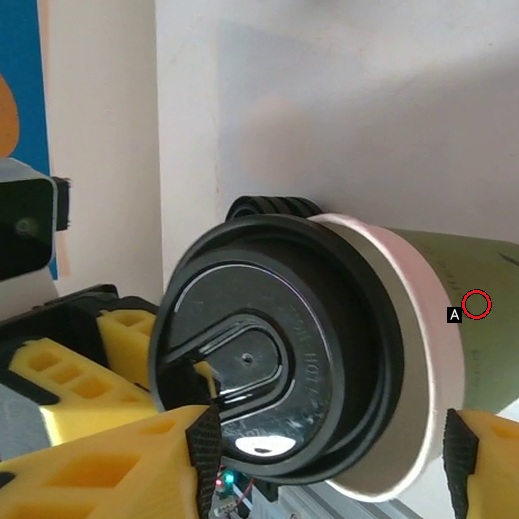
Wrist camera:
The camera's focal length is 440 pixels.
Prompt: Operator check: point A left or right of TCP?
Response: right

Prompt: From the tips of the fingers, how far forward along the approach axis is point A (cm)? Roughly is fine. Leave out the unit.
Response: 4

